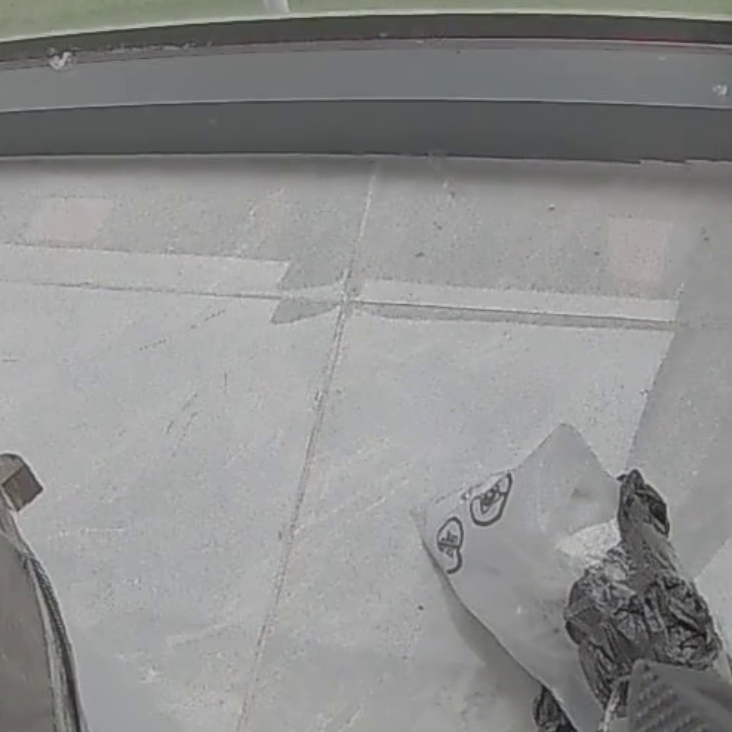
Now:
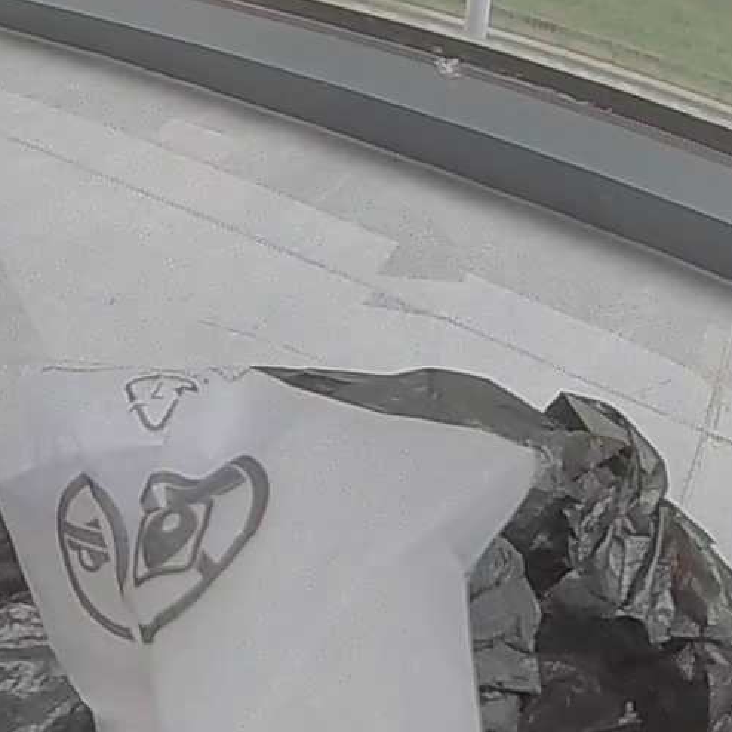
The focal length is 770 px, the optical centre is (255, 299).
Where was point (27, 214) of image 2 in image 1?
out of view
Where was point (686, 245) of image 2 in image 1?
[304, 138]
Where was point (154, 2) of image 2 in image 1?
out of view
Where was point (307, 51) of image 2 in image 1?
out of view
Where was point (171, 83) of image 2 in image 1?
out of view
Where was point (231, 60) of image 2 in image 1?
out of view
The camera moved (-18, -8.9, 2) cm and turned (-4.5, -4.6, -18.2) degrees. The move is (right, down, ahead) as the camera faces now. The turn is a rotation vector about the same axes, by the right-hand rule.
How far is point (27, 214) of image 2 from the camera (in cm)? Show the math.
In image 1: out of view, so can't triangulate
Estimated depth ~ 57.8 cm
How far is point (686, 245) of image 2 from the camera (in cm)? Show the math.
In image 1: (304, 138)
Lens distortion: too large to triangulate
Estimated depth ~ 48.1 cm
